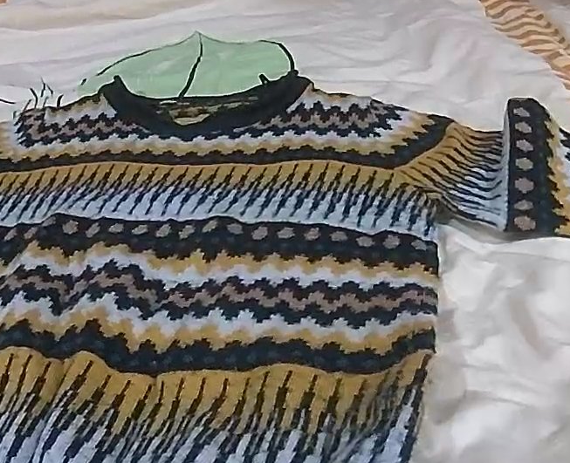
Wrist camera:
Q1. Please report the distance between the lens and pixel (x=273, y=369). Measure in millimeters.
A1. 288

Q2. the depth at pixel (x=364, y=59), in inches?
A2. 25.7

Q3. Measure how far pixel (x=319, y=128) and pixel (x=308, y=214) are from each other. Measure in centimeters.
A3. 12.4

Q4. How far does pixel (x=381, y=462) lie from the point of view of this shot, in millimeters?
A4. 206

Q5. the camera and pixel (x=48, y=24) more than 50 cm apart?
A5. Yes

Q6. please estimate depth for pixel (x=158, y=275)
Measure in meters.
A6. 0.385

